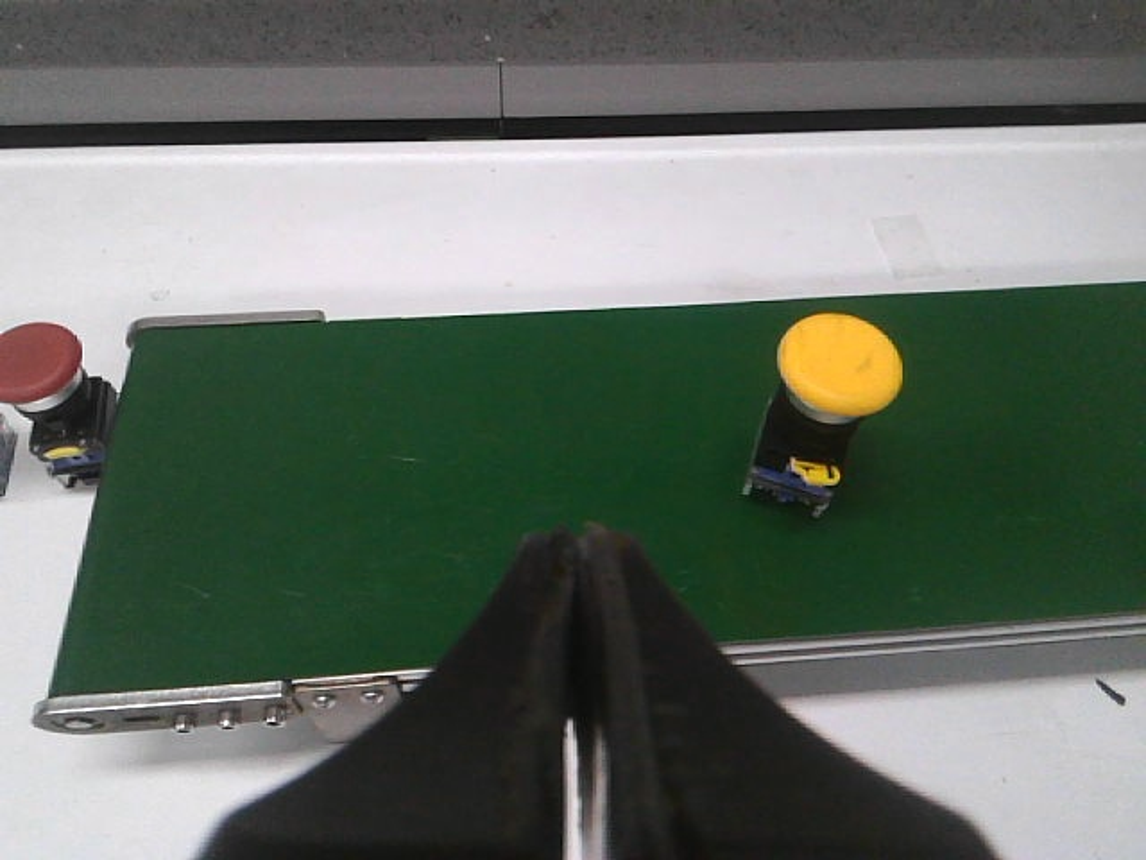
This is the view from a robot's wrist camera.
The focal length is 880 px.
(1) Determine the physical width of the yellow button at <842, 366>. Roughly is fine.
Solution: Approx. 38 mm.
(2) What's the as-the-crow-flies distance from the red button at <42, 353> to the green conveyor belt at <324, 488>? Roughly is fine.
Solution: Approx. 127 mm.
